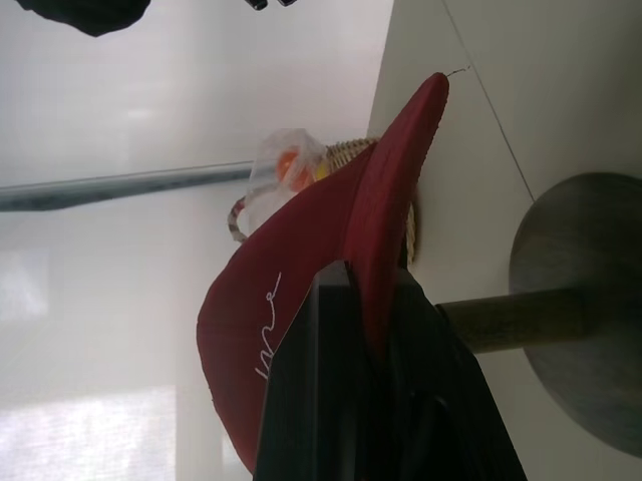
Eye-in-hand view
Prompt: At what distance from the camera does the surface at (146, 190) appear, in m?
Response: approximately 0.99 m

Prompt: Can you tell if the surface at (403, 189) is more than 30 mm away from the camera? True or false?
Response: true

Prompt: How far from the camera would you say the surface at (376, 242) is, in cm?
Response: approximately 7 cm

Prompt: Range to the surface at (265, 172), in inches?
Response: approximately 25 in

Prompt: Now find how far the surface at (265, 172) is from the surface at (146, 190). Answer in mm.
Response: approximately 494 mm

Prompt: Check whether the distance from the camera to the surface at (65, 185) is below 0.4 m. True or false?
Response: false

